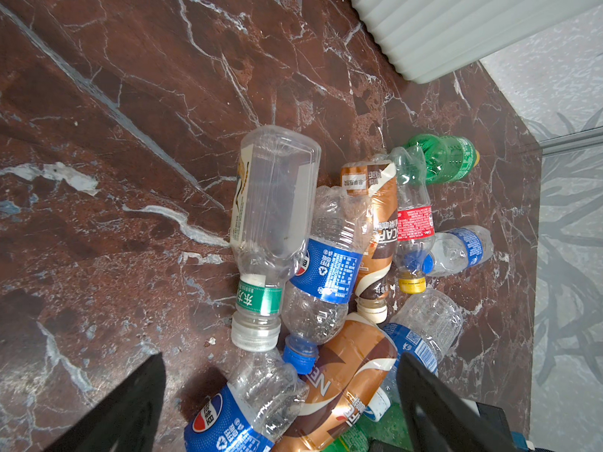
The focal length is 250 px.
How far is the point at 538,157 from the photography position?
0.714 m

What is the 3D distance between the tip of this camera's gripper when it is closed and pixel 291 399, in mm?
132

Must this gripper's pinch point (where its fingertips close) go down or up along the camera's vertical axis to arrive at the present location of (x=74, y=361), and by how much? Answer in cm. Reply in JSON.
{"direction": "down", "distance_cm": 3.5}

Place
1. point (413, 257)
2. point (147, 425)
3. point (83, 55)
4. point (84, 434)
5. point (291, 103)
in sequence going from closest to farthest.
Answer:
point (84, 434) → point (147, 425) → point (83, 55) → point (291, 103) → point (413, 257)

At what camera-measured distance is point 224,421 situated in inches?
6.89

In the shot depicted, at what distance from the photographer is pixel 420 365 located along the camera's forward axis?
0.287 feet

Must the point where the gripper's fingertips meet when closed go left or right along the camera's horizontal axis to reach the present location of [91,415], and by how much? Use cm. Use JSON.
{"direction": "left", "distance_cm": 4.6}

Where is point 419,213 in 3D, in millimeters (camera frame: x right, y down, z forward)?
(127, -13, 289)

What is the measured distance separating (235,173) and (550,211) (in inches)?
34.21

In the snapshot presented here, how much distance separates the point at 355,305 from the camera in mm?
316

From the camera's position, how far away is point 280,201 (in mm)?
188

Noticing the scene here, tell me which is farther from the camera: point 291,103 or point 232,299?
point 291,103

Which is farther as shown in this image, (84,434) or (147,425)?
(147,425)

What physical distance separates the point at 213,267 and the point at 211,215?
0.139 feet

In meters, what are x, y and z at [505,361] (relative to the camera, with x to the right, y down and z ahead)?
(0.403, 0.253, 0.544)

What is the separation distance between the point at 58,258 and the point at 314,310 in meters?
0.188

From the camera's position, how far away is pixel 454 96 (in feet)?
1.563

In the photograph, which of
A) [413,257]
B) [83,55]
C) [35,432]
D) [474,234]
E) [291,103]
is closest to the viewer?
[35,432]

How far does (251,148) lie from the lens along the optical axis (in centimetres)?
18.9

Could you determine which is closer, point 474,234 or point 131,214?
point 131,214

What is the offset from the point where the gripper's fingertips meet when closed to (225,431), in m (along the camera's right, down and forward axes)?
(-0.044, 0.082, 0.078)

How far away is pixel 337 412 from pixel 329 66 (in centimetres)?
33.6

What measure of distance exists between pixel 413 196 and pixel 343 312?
0.147 m

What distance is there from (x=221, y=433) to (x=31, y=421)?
0.389ft

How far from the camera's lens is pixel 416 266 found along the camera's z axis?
31.0cm

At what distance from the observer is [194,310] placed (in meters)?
0.205

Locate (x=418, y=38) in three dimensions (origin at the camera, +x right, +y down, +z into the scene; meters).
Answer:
(0.138, -0.209, 0.315)
